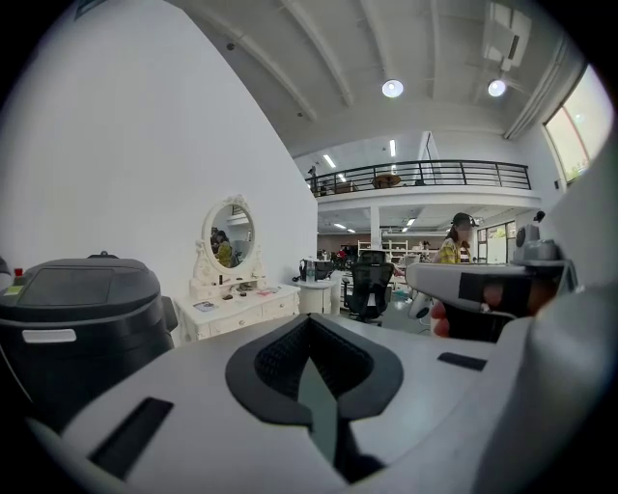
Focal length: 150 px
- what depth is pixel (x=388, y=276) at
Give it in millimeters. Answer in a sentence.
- Pixel (x=388, y=276) appears at a camera distance of 1572 mm.
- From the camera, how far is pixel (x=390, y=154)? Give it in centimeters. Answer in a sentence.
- In this image, the depth of pixel (x=390, y=154) is roughly 458.8 cm.
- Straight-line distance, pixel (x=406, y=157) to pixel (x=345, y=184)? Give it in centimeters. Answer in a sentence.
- The direct distance between pixel (x=406, y=157) and pixel (x=345, y=184) works out to 304.8 cm.
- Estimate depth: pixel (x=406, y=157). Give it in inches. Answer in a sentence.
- Relative to the camera, pixel (x=406, y=157) sits at a depth of 177.7 in.
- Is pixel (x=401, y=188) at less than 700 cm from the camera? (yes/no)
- Yes.
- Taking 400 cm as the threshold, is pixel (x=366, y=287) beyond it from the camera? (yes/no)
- No.
